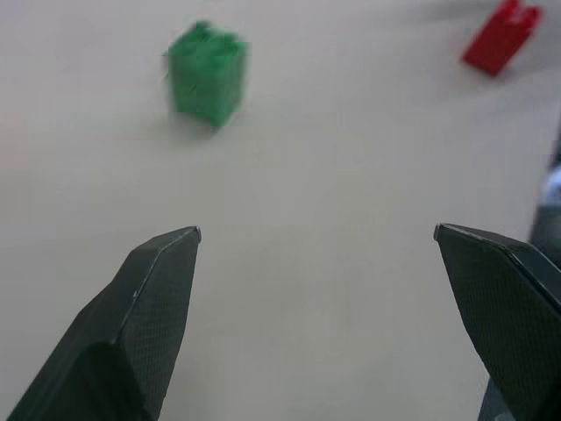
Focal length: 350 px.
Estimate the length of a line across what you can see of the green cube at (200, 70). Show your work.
Physical span ≈ 4.6 cm
Edges: (167, 57), (243, 87)
Apparent span = √((243 − 167)² + (87 − 57)²) = 82 px
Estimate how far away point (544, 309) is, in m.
0.06
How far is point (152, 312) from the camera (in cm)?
6.6
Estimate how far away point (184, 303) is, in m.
0.09
